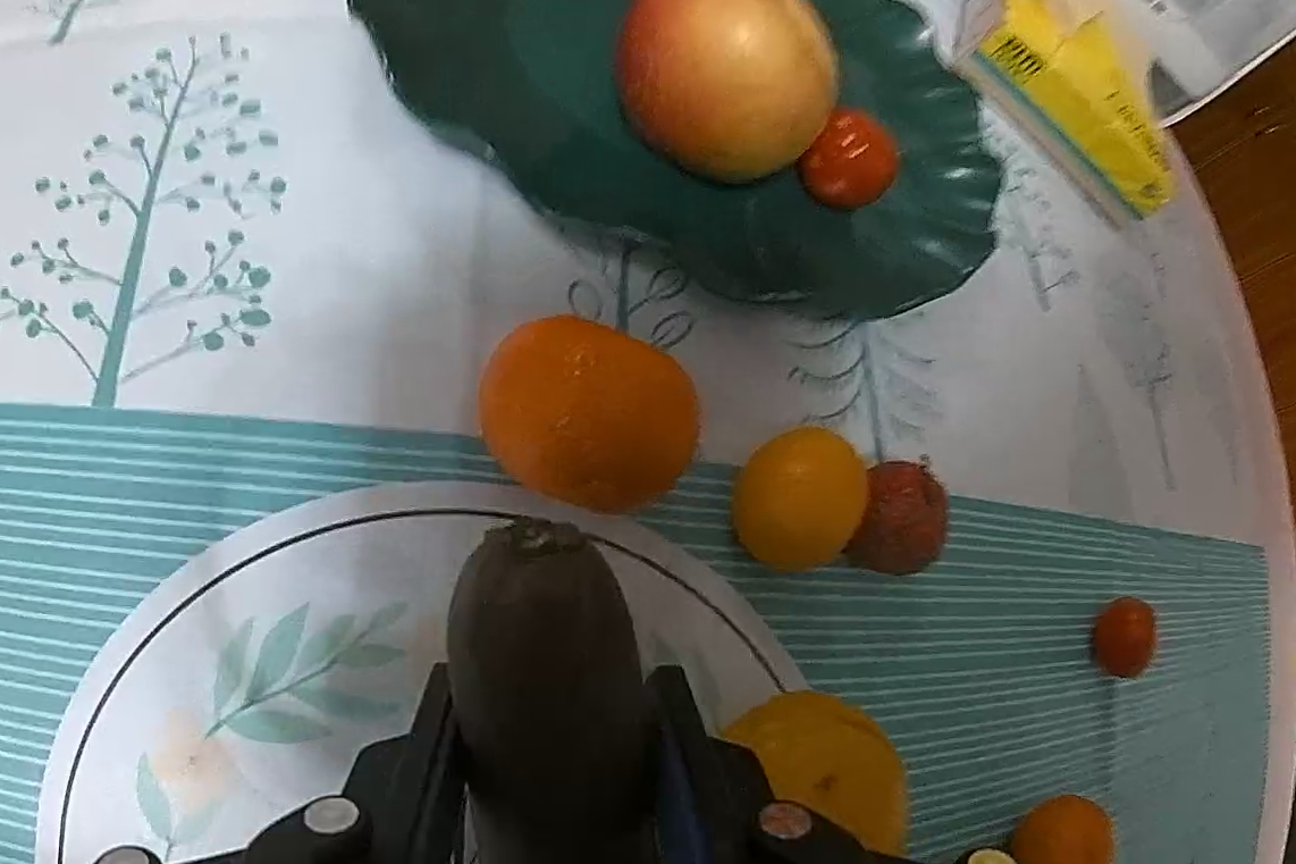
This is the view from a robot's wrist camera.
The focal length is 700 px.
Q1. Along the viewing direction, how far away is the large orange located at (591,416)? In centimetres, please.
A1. That's 12.8 centimetres.

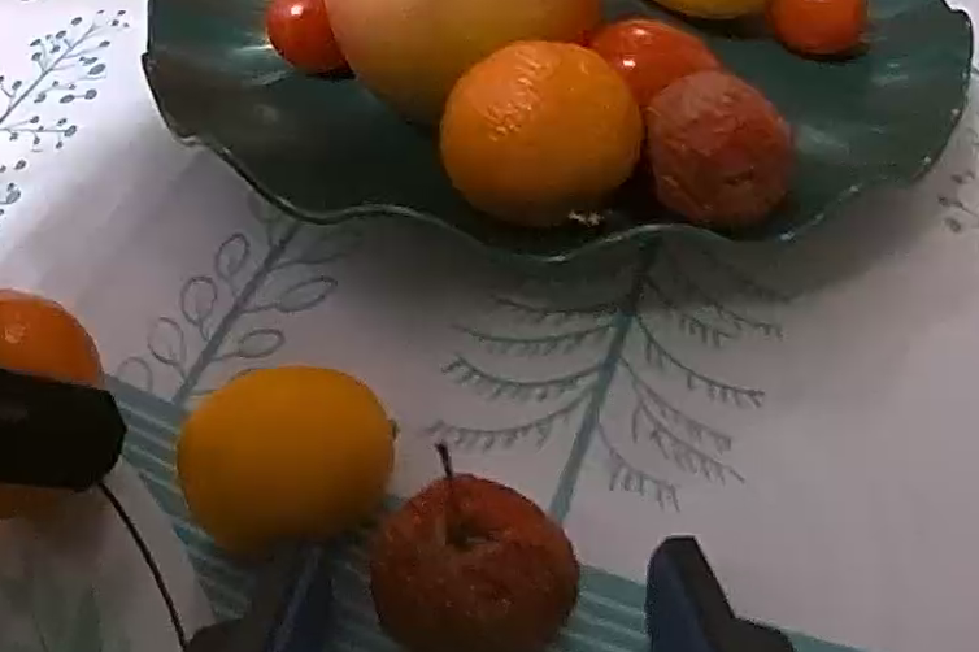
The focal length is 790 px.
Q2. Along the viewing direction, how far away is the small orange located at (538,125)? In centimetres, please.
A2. That's 14.0 centimetres.

